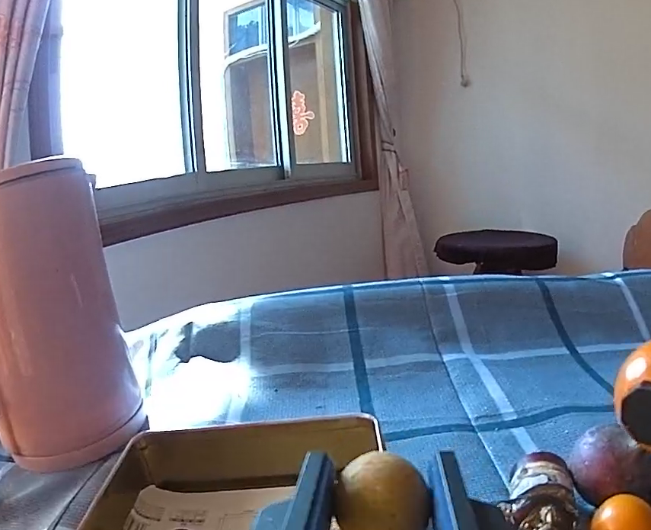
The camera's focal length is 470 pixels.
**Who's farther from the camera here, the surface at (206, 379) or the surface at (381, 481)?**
the surface at (206, 379)

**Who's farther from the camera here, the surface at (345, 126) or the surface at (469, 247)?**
the surface at (345, 126)

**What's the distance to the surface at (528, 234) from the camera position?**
around 2.18 meters

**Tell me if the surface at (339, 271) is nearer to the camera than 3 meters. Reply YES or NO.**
YES

